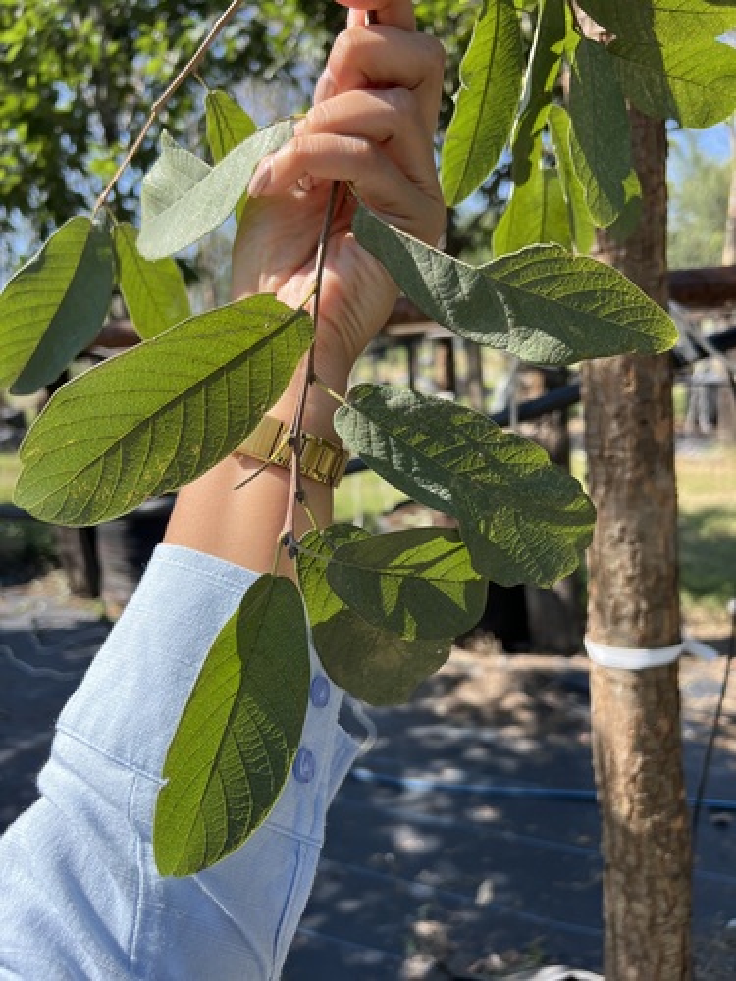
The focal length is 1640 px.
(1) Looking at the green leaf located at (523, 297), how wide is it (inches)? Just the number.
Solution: 1.8
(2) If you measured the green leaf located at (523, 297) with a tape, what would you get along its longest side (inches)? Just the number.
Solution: 5.5
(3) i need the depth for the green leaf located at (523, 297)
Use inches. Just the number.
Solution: 27.0
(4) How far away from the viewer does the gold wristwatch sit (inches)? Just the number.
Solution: 33.8
